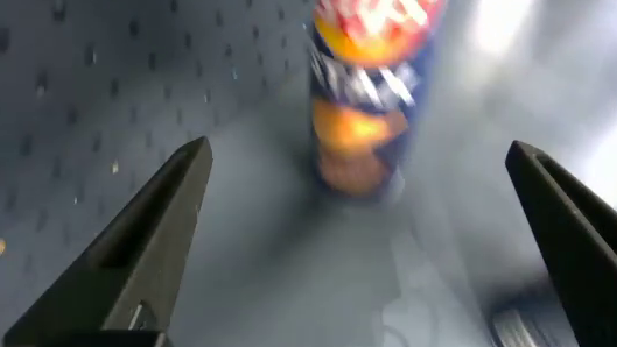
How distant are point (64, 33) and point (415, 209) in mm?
227

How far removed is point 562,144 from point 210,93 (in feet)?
0.88

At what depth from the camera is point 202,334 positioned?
233 mm

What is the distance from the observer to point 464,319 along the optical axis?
0.724 ft

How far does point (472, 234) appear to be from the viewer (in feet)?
0.81

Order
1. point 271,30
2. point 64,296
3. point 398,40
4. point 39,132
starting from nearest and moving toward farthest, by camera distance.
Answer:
point 64,296 → point 398,40 → point 39,132 → point 271,30

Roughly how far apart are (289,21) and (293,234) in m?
0.16

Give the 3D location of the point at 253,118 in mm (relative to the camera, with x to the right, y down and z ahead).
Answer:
(-44, -45, 315)

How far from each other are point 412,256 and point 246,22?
7.75 inches

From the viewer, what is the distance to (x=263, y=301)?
239mm

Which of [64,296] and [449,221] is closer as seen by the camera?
[64,296]

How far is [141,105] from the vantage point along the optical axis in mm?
254

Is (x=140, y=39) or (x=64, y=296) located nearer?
(x=64, y=296)

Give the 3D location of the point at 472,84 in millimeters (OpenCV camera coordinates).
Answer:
(142, -76, 315)

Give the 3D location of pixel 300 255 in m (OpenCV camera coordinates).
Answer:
(-0.004, 0.055, 0.252)

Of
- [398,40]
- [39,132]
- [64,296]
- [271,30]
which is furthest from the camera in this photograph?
[271,30]

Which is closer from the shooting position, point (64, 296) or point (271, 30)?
point (64, 296)

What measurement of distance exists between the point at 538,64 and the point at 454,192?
6.32 inches

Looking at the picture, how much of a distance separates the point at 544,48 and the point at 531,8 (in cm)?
5.9

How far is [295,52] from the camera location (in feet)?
1.05

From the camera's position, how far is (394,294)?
233 mm

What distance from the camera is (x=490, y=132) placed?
28.8 cm

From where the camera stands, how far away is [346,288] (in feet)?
0.78
